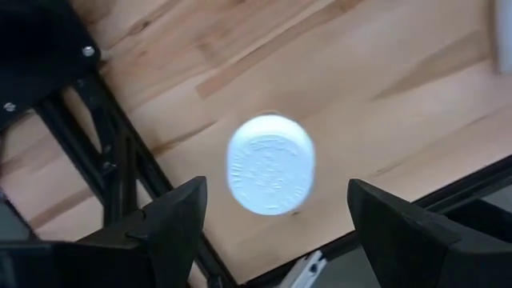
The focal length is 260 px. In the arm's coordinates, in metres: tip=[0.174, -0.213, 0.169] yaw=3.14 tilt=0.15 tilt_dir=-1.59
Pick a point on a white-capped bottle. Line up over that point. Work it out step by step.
White-capped bottle: at (270, 165)
Spot straight below the gripper: (275, 164)
Gap right in the picture ~ -0.003 m
Gap up in the picture ~ 0.000 m
Picture right, in the arm's axes = (cos(yaw), sin(yaw)) = (cos(3.14), sin(3.14)) = (-1.000, 0.002)
Picture up, in the arm's axes = (-sin(yaw), cos(yaw)) = (-0.002, -1.000)
Move = gap right * picture right + gap up * picture up = -0.003 * (-1.000, 0.002) + 0.000 * (-0.002, -1.000) = (0.003, 0.000) m
Goal = tip + move = (0.174, -0.213) + (0.003, 0.000) = (0.177, -0.213) m
Length of the move = sqrt(0.003**2 + 0.000**2) = 0.003 m
Lined up before moving (within 0.02 m)? 0.003 < 0.02, so yes
